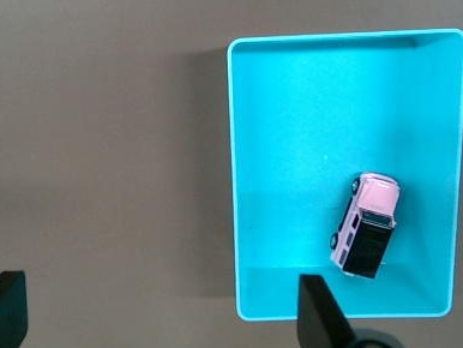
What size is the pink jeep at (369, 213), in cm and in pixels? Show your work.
Actual size ≈ 12.7 cm
Edge pixels: (347, 272), (384, 175)
Size in the image = √((384 - 347)² + (272 - 175)²) = 104 px
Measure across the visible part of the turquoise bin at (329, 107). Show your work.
Actual size ≈ 25.6 cm
Edge pixels: (233, 177), (459, 172)
Size in the image = √((459 - 233)² + (177 - 172)²) = 226 px
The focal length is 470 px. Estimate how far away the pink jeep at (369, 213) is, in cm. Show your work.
Depth = focal length · actual size / size in the image = 470 · 12.7 / 104 = 57.4 cm
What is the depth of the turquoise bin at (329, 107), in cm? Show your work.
Depth = focal length · actual size / size in the image = 470 · 25.6 / 226 = 53.2 cm
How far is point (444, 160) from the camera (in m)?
0.507
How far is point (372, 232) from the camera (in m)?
0.547
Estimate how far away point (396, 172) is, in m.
0.584
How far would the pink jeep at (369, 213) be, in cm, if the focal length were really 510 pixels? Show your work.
Depth = focal length · actual size / size in the image = 510 · 12.7 / 104 = 62.3 cm
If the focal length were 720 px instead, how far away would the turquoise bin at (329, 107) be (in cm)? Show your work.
Depth = focal length · actual size / size in the image = 720 · 25.6 / 226 = 81.6 cm
